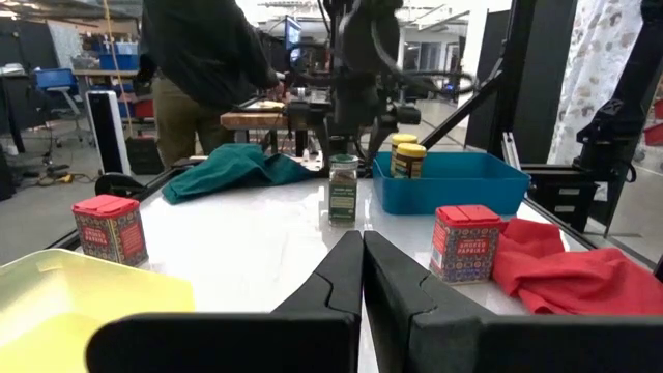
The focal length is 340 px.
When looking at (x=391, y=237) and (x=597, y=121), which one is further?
(x=597, y=121)

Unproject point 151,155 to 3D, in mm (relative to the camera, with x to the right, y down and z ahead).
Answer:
(-1869, -346, 3427)

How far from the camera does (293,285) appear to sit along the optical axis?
1.325 ft

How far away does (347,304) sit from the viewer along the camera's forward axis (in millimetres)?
60

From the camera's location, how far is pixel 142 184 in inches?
25.24

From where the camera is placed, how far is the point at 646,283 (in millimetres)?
362

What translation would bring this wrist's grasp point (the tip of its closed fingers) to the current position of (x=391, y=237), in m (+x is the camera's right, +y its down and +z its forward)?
(0.078, 0.055, 0.408)

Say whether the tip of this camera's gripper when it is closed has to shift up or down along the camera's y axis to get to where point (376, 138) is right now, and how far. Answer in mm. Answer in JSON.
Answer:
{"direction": "up", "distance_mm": 90}

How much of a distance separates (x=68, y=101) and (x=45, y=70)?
0.456m

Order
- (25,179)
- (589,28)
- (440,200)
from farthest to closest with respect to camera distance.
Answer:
(25,179) > (589,28) > (440,200)

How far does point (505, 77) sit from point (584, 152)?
31.3cm

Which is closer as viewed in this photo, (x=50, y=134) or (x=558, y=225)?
(x=558, y=225)

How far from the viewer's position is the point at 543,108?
3.203m

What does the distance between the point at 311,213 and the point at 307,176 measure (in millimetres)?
189

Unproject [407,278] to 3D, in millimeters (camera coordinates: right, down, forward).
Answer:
(16, 19, 71)

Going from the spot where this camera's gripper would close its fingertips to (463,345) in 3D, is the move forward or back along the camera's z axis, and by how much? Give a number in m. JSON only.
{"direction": "back", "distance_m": 0.067}

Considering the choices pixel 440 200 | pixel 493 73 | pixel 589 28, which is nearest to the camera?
pixel 440 200

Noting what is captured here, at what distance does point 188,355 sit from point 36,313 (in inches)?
16.72

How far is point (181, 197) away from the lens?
64.5 cm

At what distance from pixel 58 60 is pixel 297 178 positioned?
5065mm

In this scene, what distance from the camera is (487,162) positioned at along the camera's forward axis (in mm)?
717

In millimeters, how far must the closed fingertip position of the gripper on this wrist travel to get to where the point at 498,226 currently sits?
333

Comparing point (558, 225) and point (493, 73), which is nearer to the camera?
point (558, 225)

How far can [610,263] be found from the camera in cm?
37.5

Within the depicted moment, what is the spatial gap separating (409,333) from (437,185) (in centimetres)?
53.8

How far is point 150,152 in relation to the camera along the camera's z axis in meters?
3.418

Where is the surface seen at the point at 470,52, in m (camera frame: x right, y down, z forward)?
(1.761, -1.762, 4.280)
